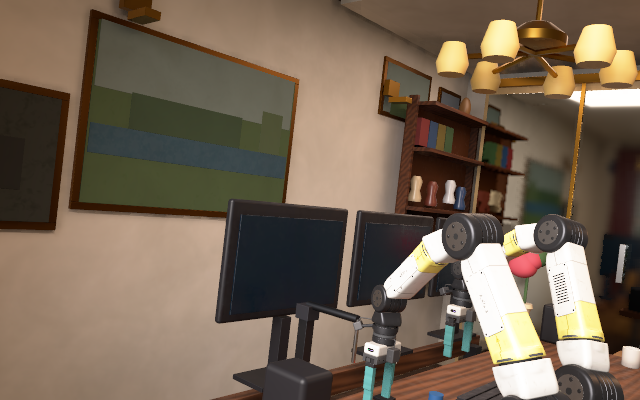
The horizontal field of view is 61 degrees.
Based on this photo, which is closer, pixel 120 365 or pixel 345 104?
pixel 120 365

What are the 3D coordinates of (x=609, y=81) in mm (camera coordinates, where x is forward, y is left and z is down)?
(2309, -1230, -503)

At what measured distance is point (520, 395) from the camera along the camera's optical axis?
1017 mm

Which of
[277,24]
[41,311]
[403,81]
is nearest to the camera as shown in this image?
[41,311]

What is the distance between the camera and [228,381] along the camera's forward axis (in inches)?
130.61

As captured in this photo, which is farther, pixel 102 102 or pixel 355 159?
pixel 355 159

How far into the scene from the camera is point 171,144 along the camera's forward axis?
2.839 m

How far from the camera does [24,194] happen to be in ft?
7.657

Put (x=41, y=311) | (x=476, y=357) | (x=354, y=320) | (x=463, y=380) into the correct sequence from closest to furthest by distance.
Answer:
(x=354, y=320) → (x=463, y=380) → (x=41, y=311) → (x=476, y=357)

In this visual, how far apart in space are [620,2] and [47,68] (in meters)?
3.062

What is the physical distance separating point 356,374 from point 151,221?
4.246ft

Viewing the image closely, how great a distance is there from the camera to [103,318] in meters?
2.680

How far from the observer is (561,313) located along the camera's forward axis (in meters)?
1.334

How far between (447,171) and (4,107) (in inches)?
135.45

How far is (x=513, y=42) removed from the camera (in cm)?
208.6

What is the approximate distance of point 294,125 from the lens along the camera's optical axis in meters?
3.536

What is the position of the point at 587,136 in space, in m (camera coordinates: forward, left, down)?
(4.170, -2.053, -0.487)

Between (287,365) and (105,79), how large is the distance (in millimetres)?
1718

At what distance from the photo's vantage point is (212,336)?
10.479 ft

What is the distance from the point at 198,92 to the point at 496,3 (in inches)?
74.68

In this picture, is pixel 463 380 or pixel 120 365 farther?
pixel 120 365

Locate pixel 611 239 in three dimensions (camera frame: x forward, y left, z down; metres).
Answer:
(4.010, -2.151, 0.291)

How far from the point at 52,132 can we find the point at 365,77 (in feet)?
7.605
